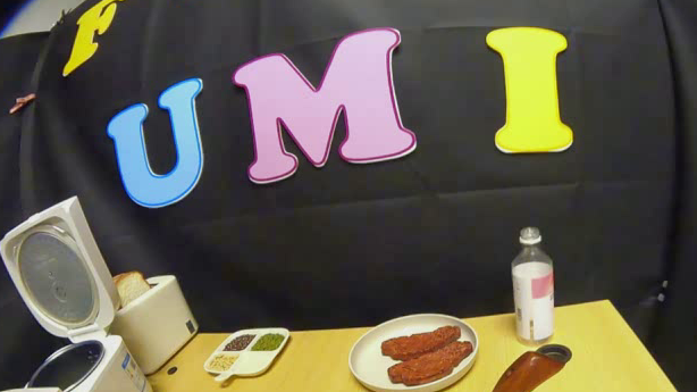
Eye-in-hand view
[INFO] depth at pixel [452, 167]: 0.67 m.
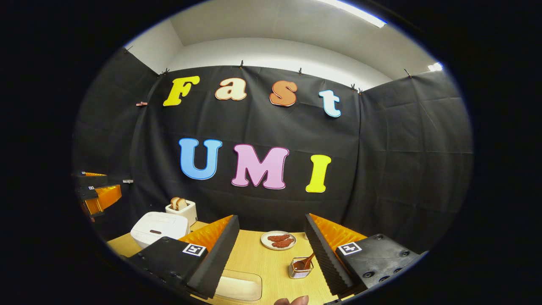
[INFO] depth at the toaster at pixel [181, 209]: 0.58 m.
